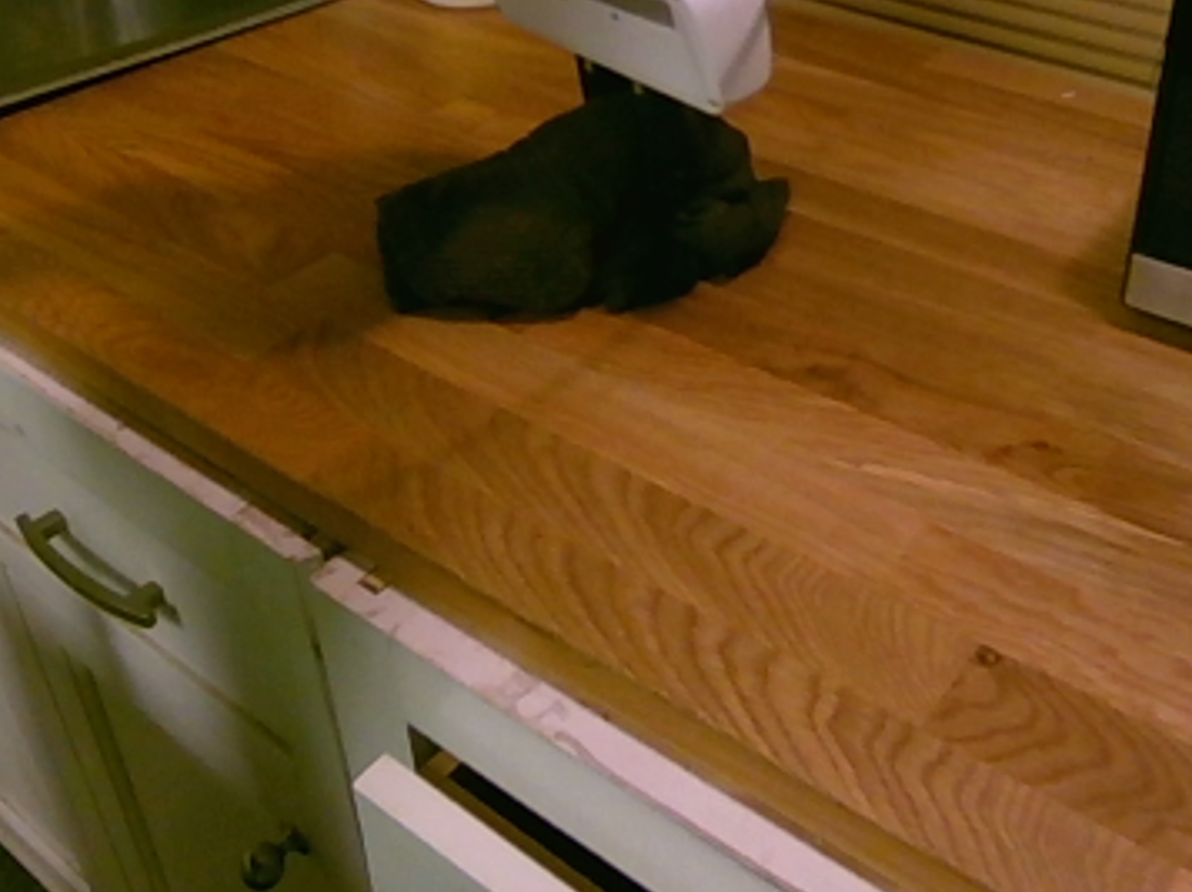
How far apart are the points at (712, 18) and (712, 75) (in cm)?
2.7
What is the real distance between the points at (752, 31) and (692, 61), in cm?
3.2
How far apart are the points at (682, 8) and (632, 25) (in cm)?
5.7
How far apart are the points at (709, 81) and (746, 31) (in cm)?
3.0
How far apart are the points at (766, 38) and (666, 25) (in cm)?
4.9
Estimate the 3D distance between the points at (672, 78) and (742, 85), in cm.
3.9
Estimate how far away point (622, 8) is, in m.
0.663
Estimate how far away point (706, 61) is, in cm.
62.3
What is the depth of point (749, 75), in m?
0.640
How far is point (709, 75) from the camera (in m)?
0.627
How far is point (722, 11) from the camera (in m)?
0.618
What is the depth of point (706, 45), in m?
0.618
